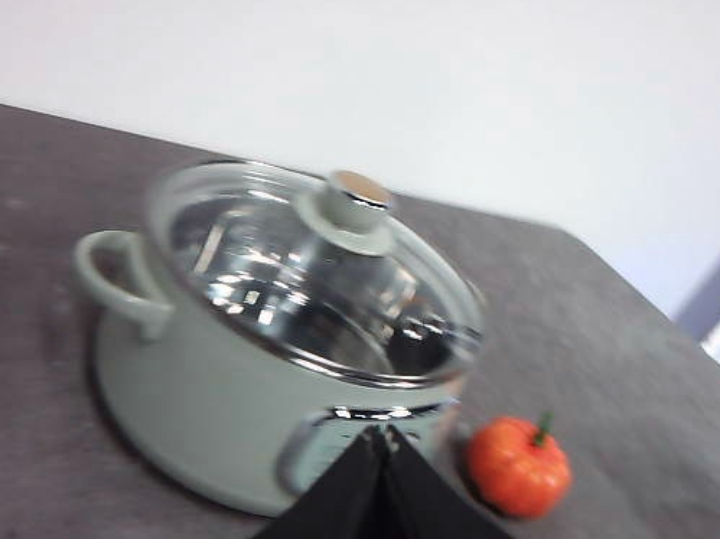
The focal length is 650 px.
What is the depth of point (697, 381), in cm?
92.0
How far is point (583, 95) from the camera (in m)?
1.065
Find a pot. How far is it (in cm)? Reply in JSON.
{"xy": [254, 359], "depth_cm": 34.5}
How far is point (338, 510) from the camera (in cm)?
9.4
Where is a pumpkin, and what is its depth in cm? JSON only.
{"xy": [518, 463], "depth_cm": 51.5}
